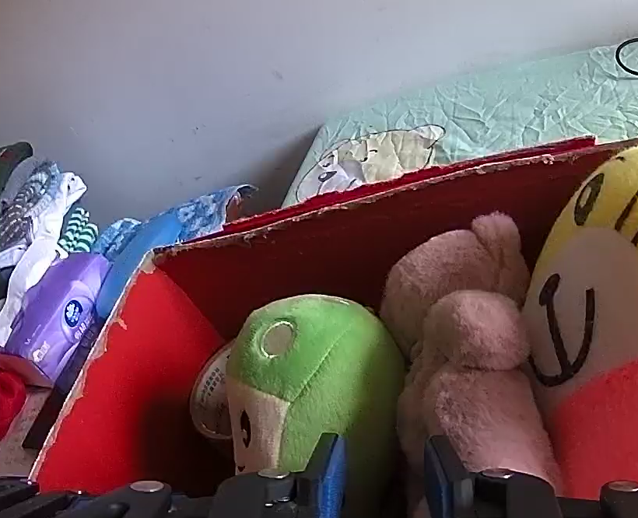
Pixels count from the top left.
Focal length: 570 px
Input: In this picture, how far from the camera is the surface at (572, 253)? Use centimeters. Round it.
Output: The camera is 17 cm from the surface at (572, 253).
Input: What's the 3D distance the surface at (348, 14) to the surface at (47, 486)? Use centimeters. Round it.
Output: I'd say 55 cm.
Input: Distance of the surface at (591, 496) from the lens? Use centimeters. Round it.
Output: The depth is 12 cm.
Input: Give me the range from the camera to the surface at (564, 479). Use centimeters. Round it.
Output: 14 cm from the camera.
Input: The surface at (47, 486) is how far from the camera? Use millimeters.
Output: Looks like 221 mm.
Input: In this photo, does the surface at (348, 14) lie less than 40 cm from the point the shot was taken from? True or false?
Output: False
